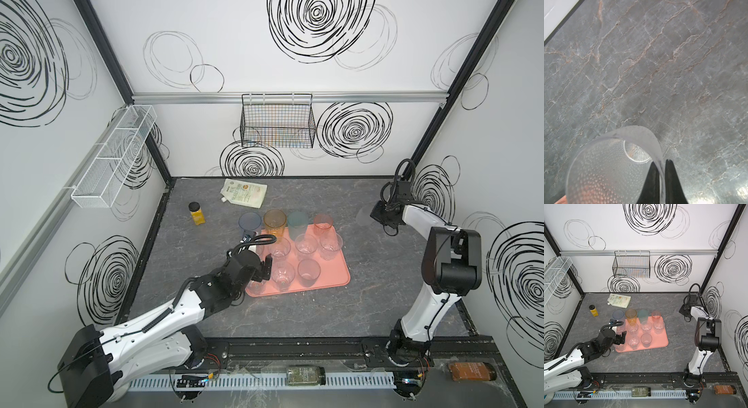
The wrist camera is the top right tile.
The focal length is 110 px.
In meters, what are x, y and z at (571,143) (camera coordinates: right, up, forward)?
(-0.141, -0.075, 0.242)

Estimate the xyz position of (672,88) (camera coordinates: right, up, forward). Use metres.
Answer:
(0.039, 0.018, 0.157)

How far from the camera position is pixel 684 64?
0.150 m

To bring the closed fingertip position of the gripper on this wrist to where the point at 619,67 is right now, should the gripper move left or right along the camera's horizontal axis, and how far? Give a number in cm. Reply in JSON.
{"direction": "left", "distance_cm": 5.4}

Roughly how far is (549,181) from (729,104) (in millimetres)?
367

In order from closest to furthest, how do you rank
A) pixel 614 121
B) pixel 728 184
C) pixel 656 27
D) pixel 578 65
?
pixel 728 184 < pixel 656 27 < pixel 614 121 < pixel 578 65

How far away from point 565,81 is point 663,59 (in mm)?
205

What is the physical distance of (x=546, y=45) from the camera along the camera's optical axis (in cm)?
27.6

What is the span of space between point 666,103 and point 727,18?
4.96 inches

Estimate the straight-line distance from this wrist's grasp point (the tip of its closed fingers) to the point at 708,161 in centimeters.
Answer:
8.3

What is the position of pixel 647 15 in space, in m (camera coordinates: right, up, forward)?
(0.003, 0.124, 0.175)

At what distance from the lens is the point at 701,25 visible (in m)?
0.141

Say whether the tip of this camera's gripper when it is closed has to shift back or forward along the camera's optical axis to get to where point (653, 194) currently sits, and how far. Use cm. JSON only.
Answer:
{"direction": "back", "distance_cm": 3.2}

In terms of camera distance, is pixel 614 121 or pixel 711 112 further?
pixel 614 121

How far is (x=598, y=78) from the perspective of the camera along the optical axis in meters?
0.215

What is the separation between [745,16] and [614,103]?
0.692 ft

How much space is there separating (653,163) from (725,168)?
0.341 feet

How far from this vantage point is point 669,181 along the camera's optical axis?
68mm

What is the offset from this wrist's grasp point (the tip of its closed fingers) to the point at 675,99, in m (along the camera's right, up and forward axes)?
(0.030, 0.054, 0.062)

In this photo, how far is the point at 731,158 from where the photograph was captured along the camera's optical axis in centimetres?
12.6

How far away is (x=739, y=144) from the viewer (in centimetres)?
12.2

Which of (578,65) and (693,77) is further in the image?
(578,65)

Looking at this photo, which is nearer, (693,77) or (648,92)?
(693,77)

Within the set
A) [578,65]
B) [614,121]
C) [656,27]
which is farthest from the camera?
[578,65]

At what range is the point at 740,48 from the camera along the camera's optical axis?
0.122 m

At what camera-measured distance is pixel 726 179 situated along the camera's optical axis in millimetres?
128

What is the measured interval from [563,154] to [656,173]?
0.811 feet
